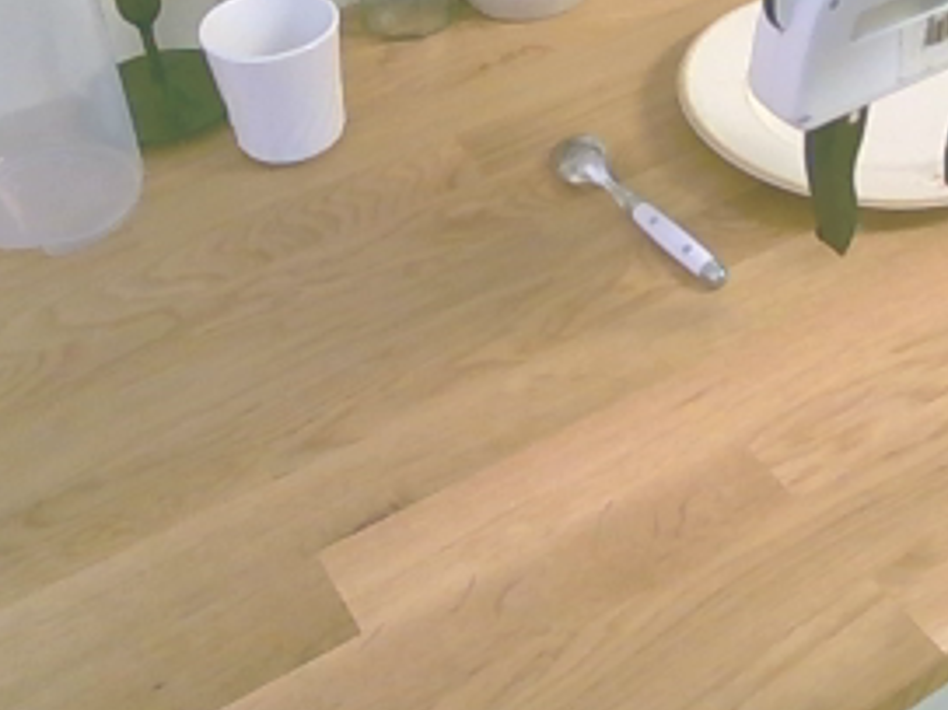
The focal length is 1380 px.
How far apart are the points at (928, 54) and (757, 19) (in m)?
0.089
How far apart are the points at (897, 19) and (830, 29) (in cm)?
4.1
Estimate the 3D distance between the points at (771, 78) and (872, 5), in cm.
5.4
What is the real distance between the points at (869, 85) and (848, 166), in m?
0.050
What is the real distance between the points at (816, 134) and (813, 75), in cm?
6.9
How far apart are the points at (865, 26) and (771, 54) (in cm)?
4.4
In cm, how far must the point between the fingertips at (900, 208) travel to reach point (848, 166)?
7.7
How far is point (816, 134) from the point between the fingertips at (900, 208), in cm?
8.8
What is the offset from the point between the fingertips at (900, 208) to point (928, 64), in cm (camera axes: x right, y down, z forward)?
-0.2, -6.9, -8.1
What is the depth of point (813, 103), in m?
0.602
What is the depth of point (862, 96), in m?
0.621
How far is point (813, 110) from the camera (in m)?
0.604
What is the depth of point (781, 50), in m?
0.589
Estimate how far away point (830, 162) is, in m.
0.658
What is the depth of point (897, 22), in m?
0.608
